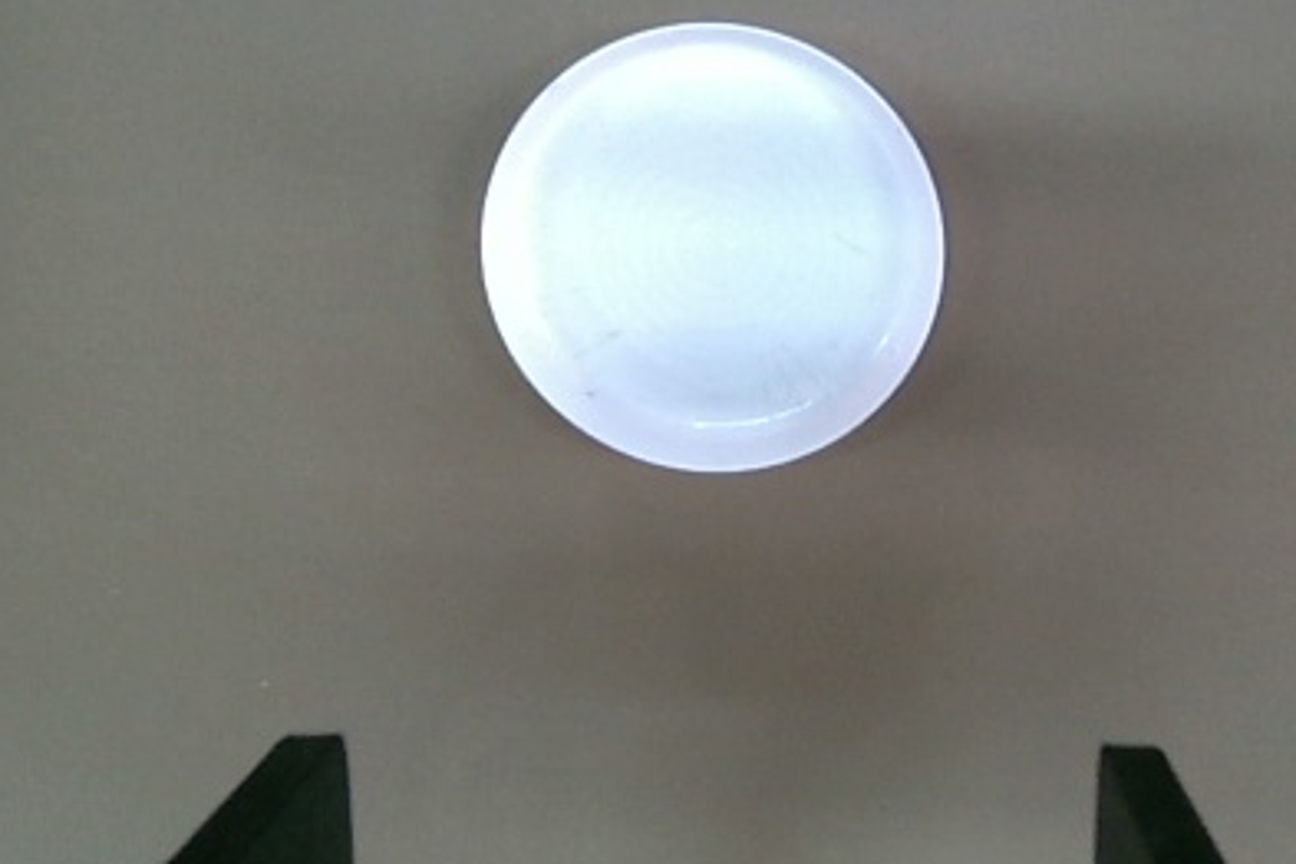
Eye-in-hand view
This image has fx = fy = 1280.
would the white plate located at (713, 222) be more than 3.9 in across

Yep.

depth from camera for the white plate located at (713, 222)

51.9 cm.

